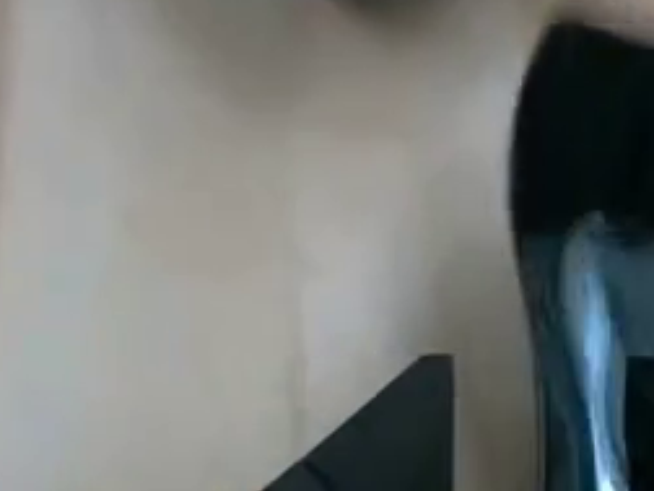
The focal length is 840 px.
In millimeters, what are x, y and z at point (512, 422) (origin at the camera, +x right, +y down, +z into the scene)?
(28, 27, 124)

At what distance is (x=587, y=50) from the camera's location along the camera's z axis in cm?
11.3

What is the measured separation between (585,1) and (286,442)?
10.0cm

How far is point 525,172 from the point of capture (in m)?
0.120

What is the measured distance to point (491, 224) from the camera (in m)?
0.138

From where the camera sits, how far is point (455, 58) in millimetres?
151

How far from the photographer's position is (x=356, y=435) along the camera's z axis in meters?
0.082

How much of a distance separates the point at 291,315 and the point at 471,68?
5.6cm

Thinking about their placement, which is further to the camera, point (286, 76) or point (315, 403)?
point (286, 76)

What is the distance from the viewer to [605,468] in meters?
0.111

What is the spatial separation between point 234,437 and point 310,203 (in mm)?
39

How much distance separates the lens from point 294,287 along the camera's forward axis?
0.435ft

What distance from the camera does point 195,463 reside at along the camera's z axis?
4.79 inches

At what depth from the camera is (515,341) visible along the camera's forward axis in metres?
0.129

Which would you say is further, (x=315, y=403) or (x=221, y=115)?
(x=221, y=115)

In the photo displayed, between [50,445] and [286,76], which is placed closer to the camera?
[50,445]

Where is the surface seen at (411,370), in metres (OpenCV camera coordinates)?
(0.010, 0.015, 0.101)

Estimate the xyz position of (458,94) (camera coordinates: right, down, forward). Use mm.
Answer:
(23, -27, 148)

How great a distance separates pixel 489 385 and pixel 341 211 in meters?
0.037

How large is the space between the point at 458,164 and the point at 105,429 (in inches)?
2.70

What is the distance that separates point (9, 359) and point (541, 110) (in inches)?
3.28
